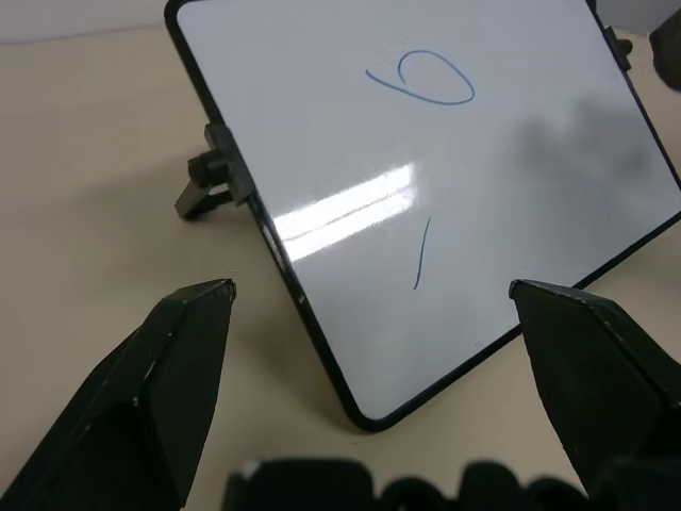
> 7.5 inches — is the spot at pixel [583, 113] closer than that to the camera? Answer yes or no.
No.
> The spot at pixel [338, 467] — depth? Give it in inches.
Approx. 2.0 inches.
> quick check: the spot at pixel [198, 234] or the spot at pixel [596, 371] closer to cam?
The spot at pixel [596, 371].
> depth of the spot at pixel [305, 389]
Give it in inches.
Approx. 7.4 inches.
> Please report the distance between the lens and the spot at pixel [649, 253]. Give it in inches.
Approx. 10.4 inches.
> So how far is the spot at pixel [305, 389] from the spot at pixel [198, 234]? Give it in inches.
Approx. 4.7 inches.
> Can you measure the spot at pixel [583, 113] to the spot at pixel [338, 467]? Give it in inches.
Approx. 11.2 inches.
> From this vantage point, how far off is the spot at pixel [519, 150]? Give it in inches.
Approx. 9.1 inches.
